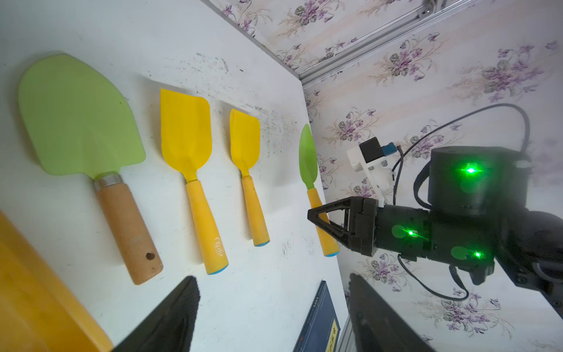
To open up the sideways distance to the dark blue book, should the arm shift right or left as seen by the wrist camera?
left
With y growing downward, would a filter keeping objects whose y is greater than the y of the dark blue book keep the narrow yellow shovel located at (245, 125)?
no
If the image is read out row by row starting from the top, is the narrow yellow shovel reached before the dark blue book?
yes
